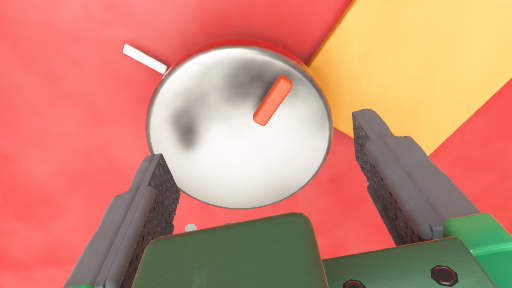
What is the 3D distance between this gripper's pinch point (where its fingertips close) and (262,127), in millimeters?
23

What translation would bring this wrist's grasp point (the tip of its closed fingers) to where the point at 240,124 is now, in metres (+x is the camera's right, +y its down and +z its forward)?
(-0.011, -0.017, 0.015)

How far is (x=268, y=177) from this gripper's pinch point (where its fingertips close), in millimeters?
39

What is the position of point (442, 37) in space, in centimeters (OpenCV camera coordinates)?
(11.4, -6.5, 18.8)

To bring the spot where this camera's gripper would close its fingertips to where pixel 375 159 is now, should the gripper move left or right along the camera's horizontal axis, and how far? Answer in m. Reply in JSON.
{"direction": "right", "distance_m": 0.042}

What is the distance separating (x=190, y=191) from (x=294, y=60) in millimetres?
103

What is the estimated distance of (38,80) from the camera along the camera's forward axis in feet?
0.665

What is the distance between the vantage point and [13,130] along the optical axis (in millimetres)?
221

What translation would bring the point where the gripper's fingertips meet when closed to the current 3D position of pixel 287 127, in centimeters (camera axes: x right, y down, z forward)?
(1.6, -1.5, 1.7)

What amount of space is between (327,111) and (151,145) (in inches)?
4.03

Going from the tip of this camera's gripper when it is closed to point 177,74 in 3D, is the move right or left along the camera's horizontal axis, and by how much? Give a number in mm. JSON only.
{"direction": "left", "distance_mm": 42}

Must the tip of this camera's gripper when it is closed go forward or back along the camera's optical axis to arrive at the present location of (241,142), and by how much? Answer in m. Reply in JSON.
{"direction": "forward", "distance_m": 0.021}

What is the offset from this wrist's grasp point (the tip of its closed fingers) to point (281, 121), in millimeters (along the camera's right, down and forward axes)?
(12, -19, 15)

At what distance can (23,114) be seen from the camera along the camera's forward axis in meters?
0.215

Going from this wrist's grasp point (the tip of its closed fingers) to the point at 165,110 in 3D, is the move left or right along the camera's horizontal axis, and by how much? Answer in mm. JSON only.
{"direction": "left", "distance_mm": 51}

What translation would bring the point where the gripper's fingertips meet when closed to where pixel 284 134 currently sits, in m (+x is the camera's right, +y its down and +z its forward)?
(0.014, -0.011, 0.019)

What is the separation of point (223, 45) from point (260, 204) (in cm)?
10.4

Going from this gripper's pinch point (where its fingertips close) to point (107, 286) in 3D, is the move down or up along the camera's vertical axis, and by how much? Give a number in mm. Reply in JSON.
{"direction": "down", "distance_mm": 37}

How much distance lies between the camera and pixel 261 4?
0.183 metres

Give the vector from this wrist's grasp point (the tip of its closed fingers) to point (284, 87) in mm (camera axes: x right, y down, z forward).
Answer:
(12, -34, -6)
